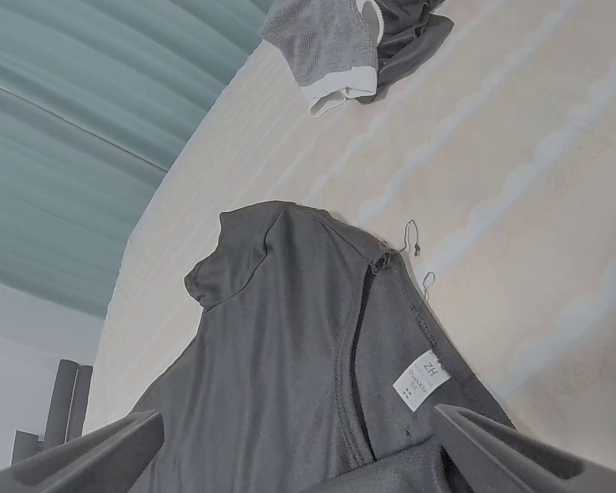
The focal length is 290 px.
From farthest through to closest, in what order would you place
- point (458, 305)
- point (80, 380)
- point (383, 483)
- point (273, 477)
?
point (80, 380) → point (273, 477) → point (458, 305) → point (383, 483)

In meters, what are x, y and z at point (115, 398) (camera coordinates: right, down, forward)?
(-0.470, 0.368, 0.574)

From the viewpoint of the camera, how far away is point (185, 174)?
92.0cm

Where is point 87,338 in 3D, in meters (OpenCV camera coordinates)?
(-1.842, 0.745, 1.988)

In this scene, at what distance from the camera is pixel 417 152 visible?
0.221 meters

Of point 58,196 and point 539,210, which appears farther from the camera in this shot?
point 58,196

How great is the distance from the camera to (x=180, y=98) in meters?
1.268

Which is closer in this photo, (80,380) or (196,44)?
(196,44)

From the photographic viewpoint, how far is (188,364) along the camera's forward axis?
1.087ft

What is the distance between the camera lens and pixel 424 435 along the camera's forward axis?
130mm

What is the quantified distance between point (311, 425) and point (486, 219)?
174mm

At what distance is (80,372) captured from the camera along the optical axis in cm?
177.8

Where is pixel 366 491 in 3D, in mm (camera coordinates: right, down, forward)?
(34, 129, 125)

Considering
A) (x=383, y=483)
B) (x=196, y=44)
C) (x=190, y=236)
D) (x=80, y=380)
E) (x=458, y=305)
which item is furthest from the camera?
(x=80, y=380)

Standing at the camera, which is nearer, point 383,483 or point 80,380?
point 383,483

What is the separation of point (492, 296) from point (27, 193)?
213.0 centimetres

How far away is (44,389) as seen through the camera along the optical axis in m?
1.578

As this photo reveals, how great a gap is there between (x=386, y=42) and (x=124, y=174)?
64.15 inches

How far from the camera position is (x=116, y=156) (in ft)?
4.474

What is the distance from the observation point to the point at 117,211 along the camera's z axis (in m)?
1.586

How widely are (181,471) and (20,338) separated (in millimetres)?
2463

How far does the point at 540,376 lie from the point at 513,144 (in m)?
0.138

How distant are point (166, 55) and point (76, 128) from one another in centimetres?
60.3
